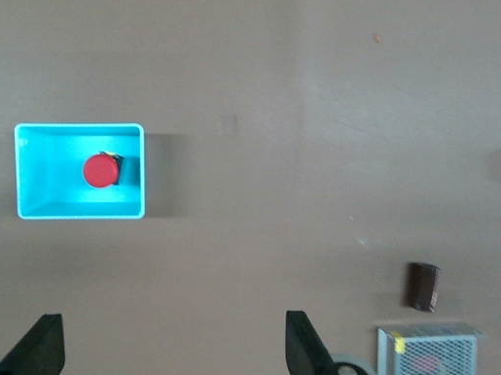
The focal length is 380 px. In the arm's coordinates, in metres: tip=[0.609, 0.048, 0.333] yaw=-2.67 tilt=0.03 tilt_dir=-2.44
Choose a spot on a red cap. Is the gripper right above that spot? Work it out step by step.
Red cap: at (101, 170)
Where the gripper would land: (186, 205)
Gap right in the image: about -0.091 m
Gap up in the image: about 0.053 m
Image right, in the arm's axes = (cos(yaw), sin(yaw)) = (cos(-2.67), sin(-2.67)) = (-0.891, -0.454)
Image up, in the arm's axes = (-sin(yaw), cos(yaw)) = (0.454, -0.891)
Move = gap right * image right + gap up * image up = -0.091 * (-0.891, -0.454) + 0.053 * (0.454, -0.891) = (0.105, -0.006) m
New position = tip + move = (0.609, 0.048) + (0.105, -0.006) = (0.714, 0.042) m
Length of the move = sqrt(0.105^2 + (-0.006)^2) = 0.105 m
Lined up (within 0.02 m)? 0.105 >= 0.02, so no
